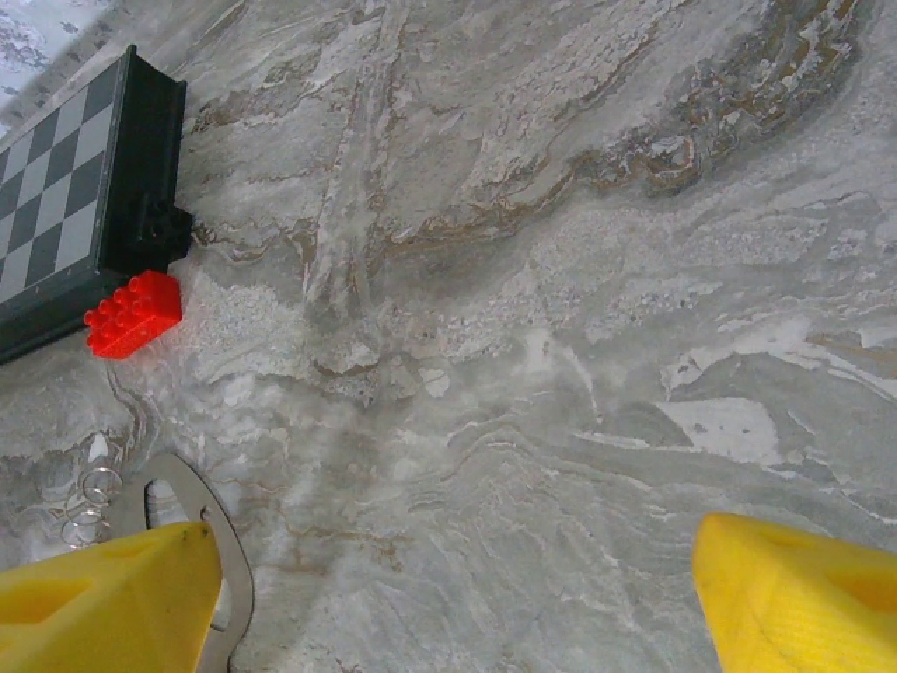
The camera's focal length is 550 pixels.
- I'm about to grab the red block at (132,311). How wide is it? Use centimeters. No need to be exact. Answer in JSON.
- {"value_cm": 4}
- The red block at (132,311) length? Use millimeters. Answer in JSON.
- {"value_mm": 68}
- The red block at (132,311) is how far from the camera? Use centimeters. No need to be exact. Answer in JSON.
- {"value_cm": 33}
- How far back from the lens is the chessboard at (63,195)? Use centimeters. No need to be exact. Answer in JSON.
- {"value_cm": 38}
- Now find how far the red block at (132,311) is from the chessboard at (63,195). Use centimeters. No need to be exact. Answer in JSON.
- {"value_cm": 13}
